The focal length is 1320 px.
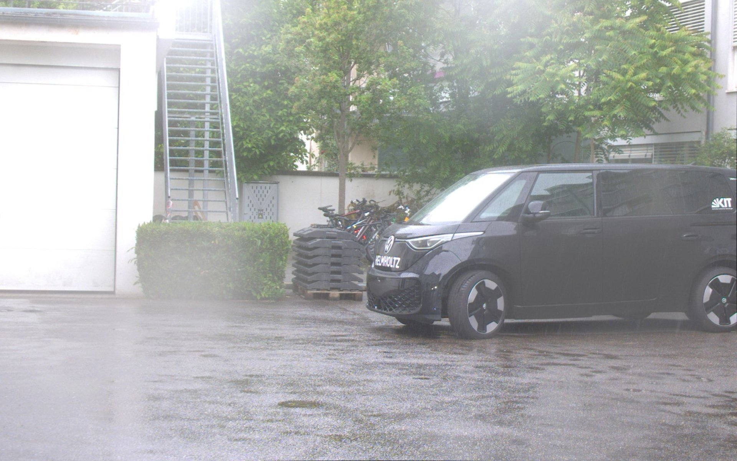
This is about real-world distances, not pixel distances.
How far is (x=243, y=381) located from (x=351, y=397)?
1.00 meters

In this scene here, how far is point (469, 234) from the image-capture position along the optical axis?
13818 mm

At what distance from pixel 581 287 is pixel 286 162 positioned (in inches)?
660

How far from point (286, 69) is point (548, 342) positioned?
18764mm

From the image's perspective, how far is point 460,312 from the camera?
13953 mm

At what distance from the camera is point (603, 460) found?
7.53 metres

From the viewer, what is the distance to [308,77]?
85.0 feet

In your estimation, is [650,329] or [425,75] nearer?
[650,329]

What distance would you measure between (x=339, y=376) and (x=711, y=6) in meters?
25.5

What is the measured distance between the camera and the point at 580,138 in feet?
97.9

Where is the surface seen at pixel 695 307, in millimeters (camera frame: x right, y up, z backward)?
(3634, -891, -14519)

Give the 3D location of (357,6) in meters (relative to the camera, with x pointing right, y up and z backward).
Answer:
(-0.16, 4.25, -25.73)

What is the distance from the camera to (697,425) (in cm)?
881

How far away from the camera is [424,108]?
87.9 ft

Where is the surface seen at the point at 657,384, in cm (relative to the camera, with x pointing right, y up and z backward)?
(235, -127, -1064)

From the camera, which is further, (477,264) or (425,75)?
(425,75)

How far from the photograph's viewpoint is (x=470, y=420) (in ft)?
28.1

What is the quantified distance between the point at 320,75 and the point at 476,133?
5247 millimetres

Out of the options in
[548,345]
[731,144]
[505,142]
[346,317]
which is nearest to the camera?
[548,345]

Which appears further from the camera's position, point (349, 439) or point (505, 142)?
point (505, 142)

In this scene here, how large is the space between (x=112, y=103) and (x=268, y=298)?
4.32 meters

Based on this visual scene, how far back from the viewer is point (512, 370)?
11.1 meters

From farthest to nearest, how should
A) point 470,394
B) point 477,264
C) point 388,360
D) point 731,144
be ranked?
point 731,144
point 477,264
point 388,360
point 470,394
